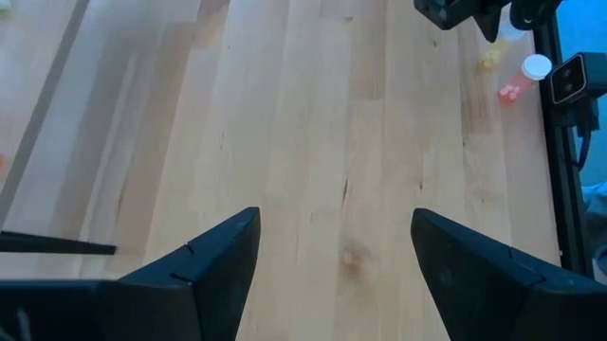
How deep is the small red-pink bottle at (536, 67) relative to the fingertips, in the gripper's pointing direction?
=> Looks like 10 inches.
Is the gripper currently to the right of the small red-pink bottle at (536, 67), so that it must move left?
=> No.
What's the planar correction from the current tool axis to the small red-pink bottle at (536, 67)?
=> Move the gripper 9 inches right and 2 inches up.
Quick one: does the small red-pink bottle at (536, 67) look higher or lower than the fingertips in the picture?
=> In the picture, the small red-pink bottle at (536, 67) appears higher than the fingertips.
